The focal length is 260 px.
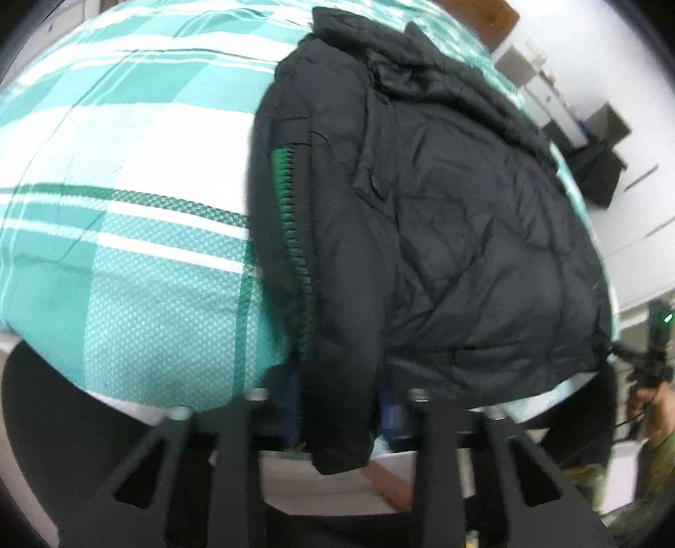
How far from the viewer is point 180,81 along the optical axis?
13.6cm

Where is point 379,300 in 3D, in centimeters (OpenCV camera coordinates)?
(1.7, 0.9, 10.4)

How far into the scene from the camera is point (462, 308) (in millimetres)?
137

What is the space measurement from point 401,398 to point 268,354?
0.233 feet

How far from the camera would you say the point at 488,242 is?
0.472 feet

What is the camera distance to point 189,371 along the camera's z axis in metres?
0.105

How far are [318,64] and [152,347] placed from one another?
23.3cm

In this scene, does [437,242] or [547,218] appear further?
[547,218]

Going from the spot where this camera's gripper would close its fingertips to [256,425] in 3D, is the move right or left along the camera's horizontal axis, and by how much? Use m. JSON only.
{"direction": "left", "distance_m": 0.024}

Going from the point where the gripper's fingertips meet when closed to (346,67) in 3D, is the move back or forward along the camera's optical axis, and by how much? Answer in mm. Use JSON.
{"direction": "forward", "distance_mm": 41}

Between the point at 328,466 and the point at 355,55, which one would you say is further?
the point at 355,55

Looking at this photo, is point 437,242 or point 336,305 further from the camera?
point 437,242

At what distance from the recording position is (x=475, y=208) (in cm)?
14.7

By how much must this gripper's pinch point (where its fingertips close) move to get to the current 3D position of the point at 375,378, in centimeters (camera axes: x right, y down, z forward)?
(1.5, 0.4, -3.5)

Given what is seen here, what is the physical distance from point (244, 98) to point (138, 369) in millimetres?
190

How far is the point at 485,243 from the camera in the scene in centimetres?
14.3

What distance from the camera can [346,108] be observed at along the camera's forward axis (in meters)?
0.149

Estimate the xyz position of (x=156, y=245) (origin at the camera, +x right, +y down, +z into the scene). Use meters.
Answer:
(-0.087, -0.016, 0.103)

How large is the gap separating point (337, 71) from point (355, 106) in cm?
5.5

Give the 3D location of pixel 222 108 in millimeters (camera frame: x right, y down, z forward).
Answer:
(-80, -120, 142)

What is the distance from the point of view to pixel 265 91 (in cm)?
15.6

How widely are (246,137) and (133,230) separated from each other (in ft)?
0.293

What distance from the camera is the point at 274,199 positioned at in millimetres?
115

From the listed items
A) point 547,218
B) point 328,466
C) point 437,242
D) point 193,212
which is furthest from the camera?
point 547,218

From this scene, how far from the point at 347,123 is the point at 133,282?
15.1cm

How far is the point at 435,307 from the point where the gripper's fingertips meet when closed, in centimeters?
5.8

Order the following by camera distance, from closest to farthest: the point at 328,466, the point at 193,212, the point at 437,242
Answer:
the point at 328,466, the point at 193,212, the point at 437,242
